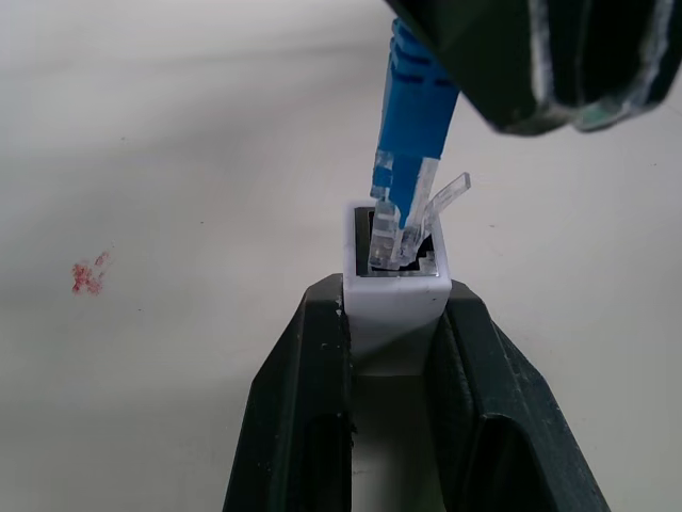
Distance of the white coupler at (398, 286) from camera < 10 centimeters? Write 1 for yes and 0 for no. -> 1
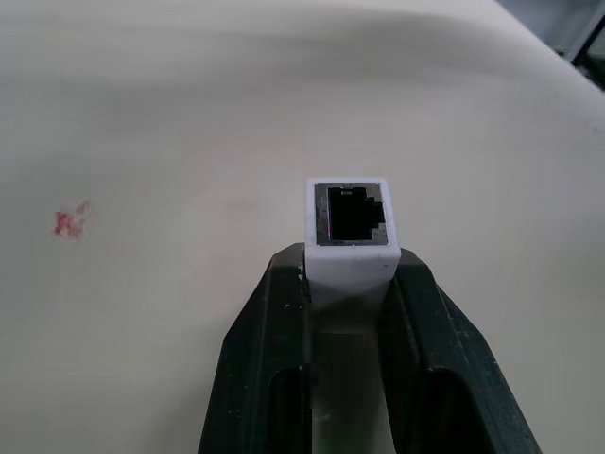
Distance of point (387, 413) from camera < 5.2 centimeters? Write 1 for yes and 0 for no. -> 0
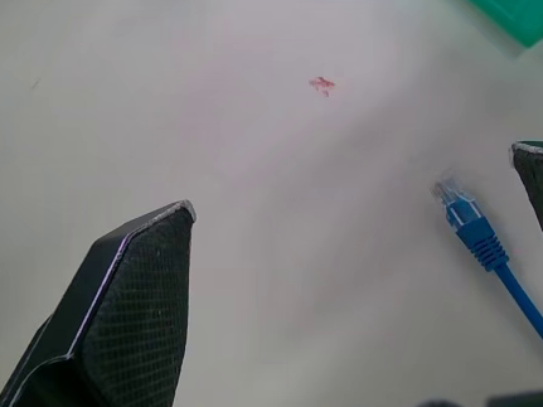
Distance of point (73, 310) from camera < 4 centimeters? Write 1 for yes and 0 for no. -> 0
